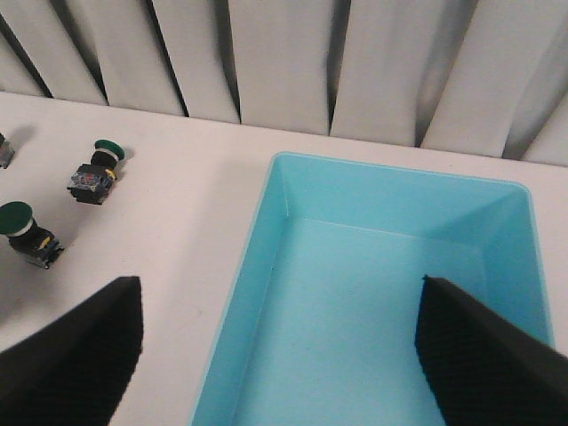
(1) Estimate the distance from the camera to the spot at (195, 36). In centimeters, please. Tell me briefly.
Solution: 48.8 cm, roughly.
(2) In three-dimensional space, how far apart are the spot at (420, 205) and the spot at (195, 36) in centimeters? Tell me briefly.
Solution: About 30.7 cm, straight-line.
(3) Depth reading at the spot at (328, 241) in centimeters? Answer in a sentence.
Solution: The camera is 48.8 cm from the spot at (328, 241).
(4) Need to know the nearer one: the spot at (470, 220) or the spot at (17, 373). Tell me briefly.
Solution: Should be the spot at (17, 373).
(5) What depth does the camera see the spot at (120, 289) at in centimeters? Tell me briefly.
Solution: Close to 10.2 cm.
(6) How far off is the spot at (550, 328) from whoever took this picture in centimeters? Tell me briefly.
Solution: Close to 32.1 cm.
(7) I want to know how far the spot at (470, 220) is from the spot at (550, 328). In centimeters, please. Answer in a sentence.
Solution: That's roughly 14.8 cm.
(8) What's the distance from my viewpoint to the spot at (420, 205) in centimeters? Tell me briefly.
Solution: Close to 44.5 cm.
